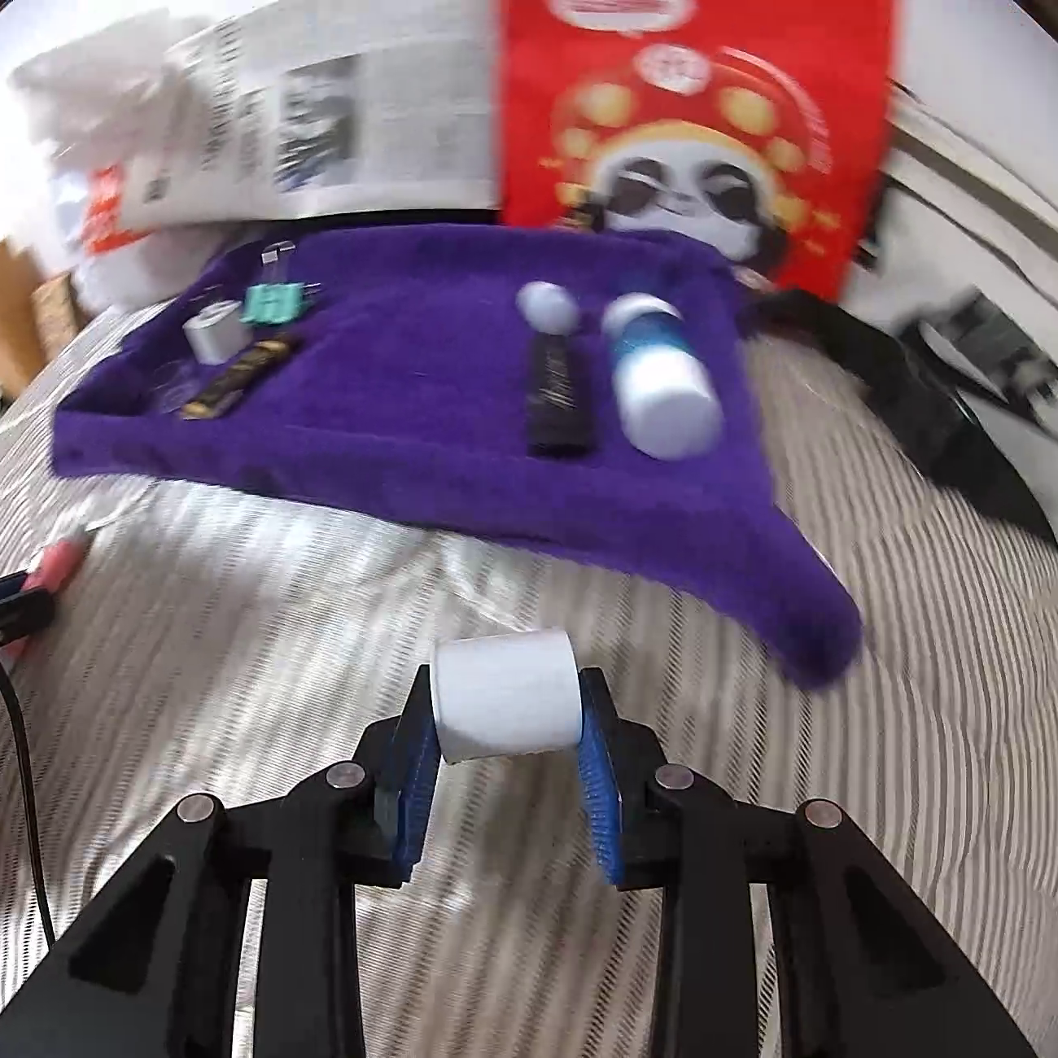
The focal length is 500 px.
Q: To be placed on the purple towel @ (393, 417), does the white cylinder @ (506, 696) have to go down or up in the frame?
[A] down
[B] up
A: B
Q: would the purple towel @ (393, 417) travel farther from the camera or closer to it on its way to the white cylinder @ (506, 696)?
[A] closer
[B] farther
A: A
Q: Does the white cylinder @ (506, 696) measure under 50 millimetres across?
[A] Yes
[B] No
A: A
